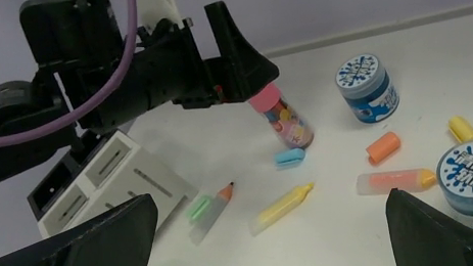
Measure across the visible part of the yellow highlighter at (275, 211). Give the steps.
Physical span ≈ 10.5 cm
Opposite edges: (249, 230), (313, 185)
Span in the image = √((313 - 249)² + (230 - 185)²) = 78 px
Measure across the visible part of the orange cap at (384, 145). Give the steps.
Physical span ≈ 4.3 cm
Opposite edges: (369, 158), (397, 136)
Span in the image = √((397 - 369)² + (158 - 136)²) = 36 px
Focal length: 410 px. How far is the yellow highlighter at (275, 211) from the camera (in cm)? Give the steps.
Depth = focal length × physical span / span in the image = 410 × 10.5 / 78 = 55.2 cm
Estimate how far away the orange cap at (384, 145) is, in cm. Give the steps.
Depth = focal length × physical span / span in the image = 410 × 4.3 / 36 = 49.0 cm
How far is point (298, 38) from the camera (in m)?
0.79
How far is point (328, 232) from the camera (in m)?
0.48
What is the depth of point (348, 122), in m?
0.57
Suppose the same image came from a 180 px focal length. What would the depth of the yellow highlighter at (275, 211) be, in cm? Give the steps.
Depth = focal length × physical span / span in the image = 180 × 10.5 / 78 = 24.2 cm
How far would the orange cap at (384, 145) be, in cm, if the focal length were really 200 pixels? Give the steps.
Depth = focal length × physical span / span in the image = 200 × 4.3 / 36 = 23.9 cm
